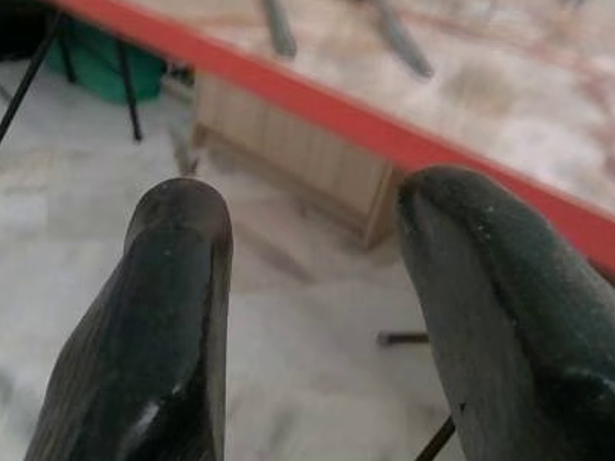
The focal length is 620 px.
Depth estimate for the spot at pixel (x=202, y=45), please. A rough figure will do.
30 centimeters
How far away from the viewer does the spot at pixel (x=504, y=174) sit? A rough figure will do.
25 centimeters
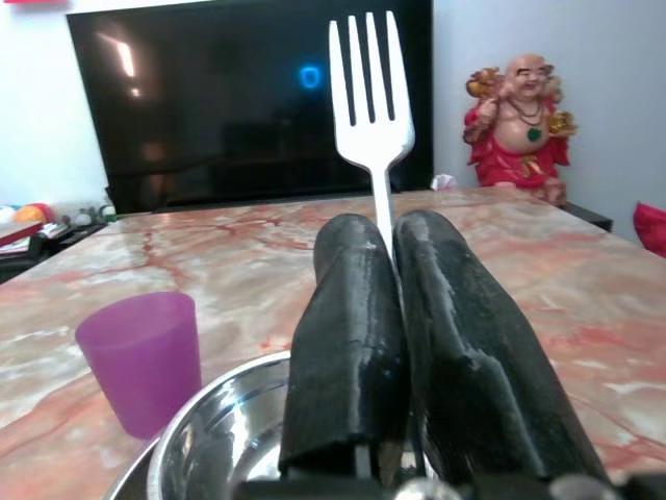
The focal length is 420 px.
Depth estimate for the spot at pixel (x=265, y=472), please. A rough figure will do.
23 centimeters
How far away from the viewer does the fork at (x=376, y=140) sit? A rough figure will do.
12 centimeters
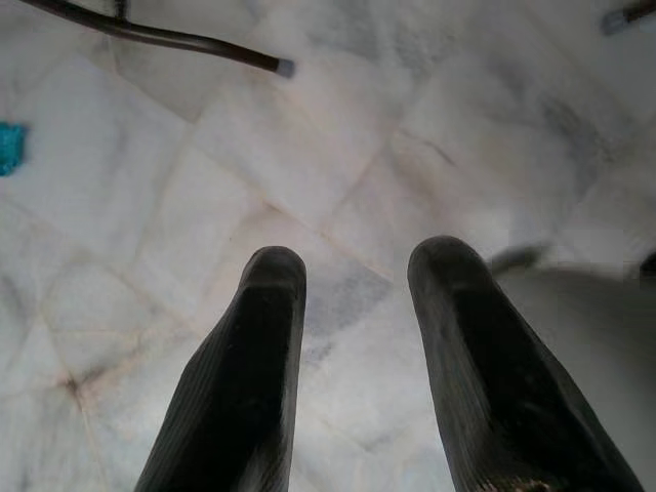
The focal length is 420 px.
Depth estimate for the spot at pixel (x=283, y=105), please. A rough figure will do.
67 centimeters
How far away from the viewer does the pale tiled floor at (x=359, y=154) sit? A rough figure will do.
65 centimeters
